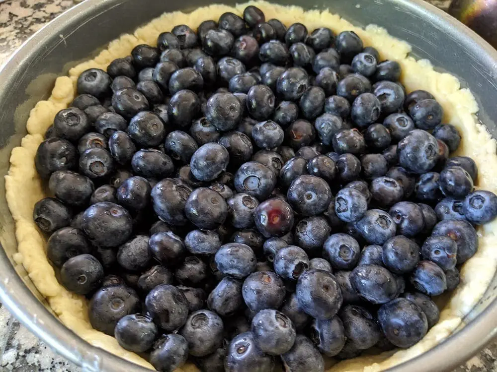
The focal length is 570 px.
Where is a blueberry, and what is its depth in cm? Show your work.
Pixel: (112, 307)
Edge pixels: (90, 323), (133, 290)
Size in the image = √((133 - 90)² + (323 - 290)²) = 54 px
Physical size ≈ 1.6 cm
Depth = focal length · physical size / size in the image = 570 · 1.6 / 54 = 16.9 cm
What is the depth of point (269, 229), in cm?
18.6
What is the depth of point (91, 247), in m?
0.190
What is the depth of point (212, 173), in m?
0.200
